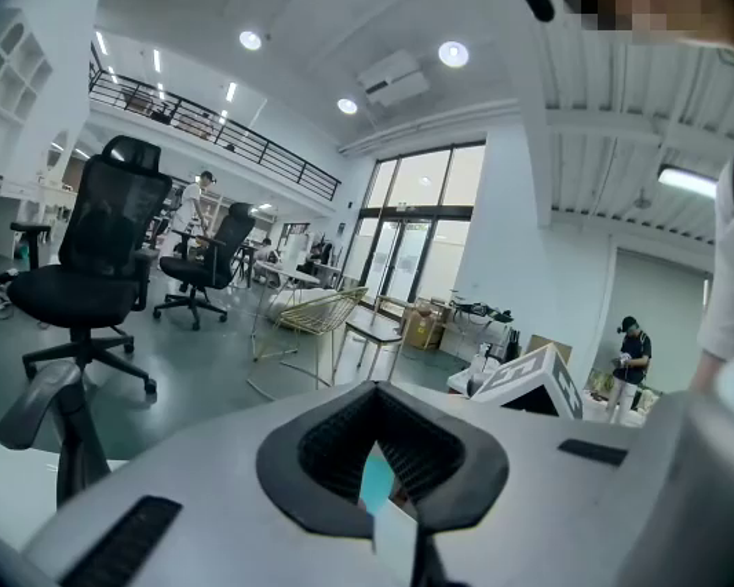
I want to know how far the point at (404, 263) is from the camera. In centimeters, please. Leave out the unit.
434.6
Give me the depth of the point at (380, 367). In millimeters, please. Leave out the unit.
1913
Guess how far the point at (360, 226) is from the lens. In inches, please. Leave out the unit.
206.1
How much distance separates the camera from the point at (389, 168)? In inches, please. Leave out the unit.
195.0
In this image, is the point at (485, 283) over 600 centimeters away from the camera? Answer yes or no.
No.
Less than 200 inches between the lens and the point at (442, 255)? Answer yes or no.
Yes.
